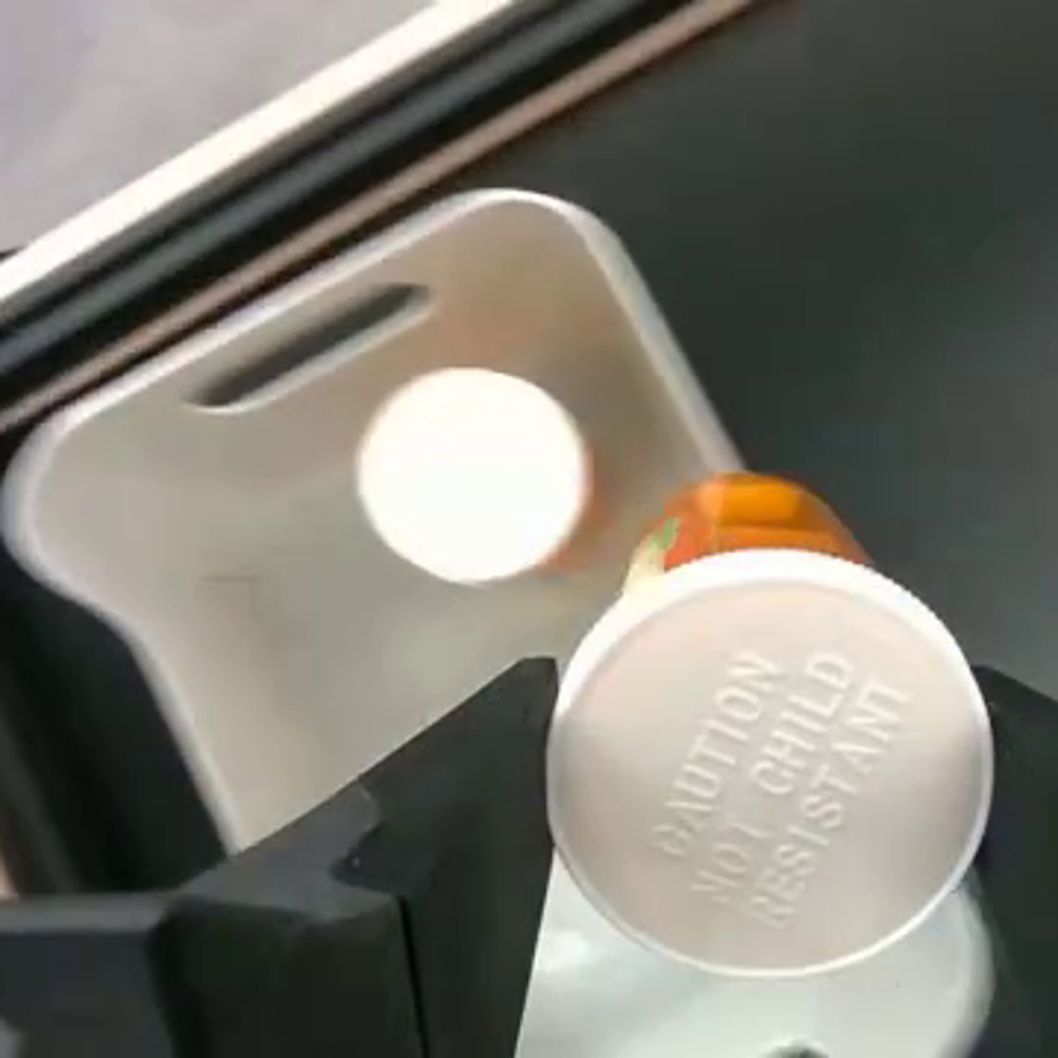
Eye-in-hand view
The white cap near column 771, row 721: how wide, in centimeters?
4.3 cm

